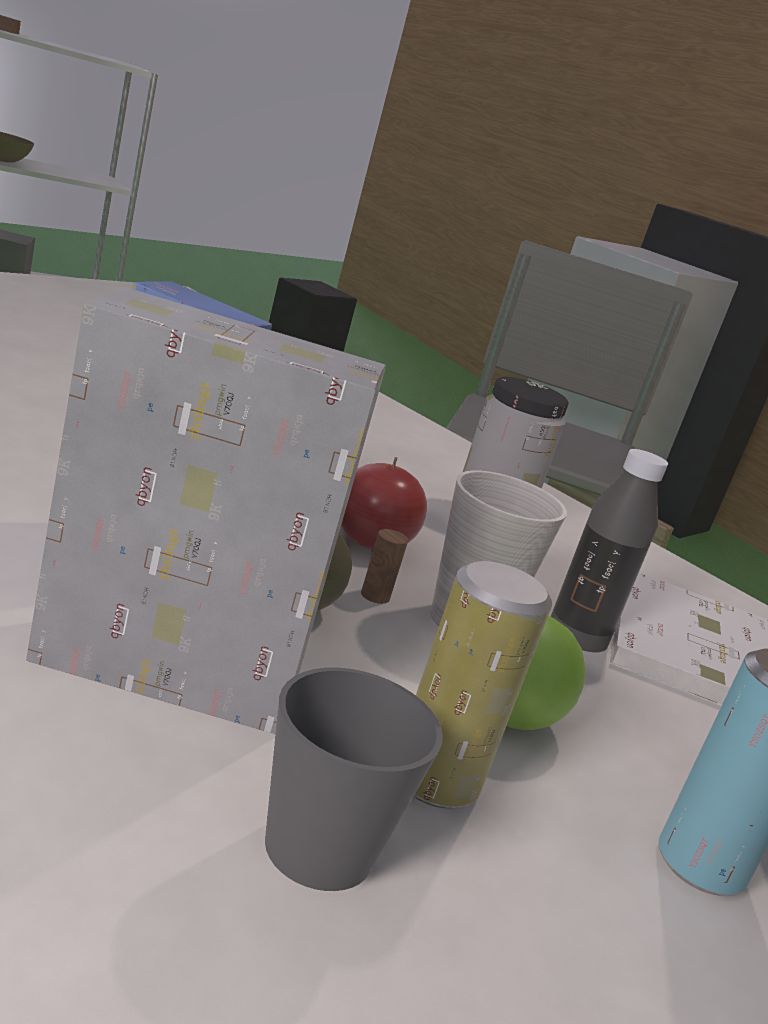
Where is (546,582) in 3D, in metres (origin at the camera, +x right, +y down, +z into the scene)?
(0.144, 0.062, 0.895)

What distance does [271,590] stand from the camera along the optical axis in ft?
1.807

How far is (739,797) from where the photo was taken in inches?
21.01

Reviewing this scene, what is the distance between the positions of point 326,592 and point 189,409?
0.708 feet

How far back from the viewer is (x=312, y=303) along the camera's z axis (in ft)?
11.270

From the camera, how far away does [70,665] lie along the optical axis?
0.581 metres

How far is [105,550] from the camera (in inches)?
21.74

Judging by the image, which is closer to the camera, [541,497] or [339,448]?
[339,448]

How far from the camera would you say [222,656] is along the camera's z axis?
0.569 metres

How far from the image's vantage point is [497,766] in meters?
0.616

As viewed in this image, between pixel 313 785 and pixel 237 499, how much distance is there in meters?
0.159

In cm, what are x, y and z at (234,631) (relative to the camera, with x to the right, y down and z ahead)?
(-8.3, 6.7, 56.2)

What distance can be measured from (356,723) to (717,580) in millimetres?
611

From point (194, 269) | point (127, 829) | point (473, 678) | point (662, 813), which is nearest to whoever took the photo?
point (127, 829)

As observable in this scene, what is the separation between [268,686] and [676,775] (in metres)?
0.283

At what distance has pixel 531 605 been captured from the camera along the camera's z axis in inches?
20.41

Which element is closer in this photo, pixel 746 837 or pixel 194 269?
pixel 746 837
